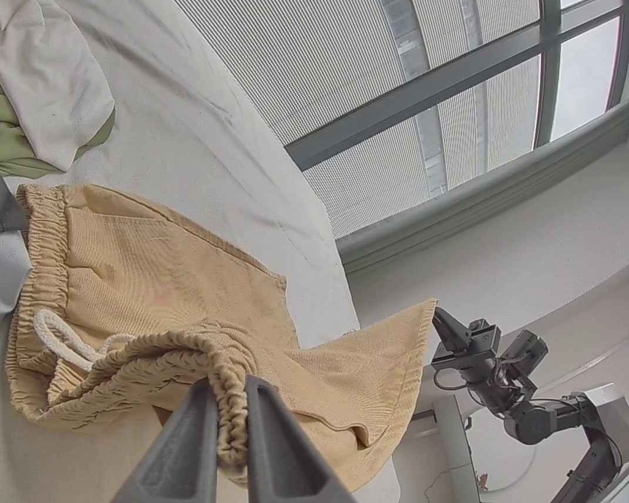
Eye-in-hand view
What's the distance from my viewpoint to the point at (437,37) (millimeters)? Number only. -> 1239
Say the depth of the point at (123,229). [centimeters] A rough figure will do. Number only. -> 22
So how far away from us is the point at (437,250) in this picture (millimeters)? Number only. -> 2183
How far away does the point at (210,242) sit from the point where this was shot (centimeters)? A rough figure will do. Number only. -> 38
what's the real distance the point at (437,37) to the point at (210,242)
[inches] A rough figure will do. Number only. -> 59
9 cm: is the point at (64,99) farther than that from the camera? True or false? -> true
